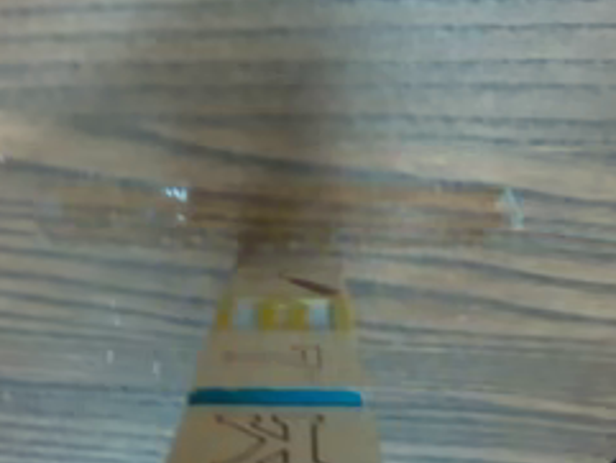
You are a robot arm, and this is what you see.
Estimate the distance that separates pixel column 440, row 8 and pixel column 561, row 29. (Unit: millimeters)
32mm
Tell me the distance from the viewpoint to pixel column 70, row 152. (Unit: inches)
8.7in
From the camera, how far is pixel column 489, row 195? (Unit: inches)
8.8in
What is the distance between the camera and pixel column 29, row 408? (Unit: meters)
0.235m
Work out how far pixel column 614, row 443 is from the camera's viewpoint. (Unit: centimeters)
23.8cm
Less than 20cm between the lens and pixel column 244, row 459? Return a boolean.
True
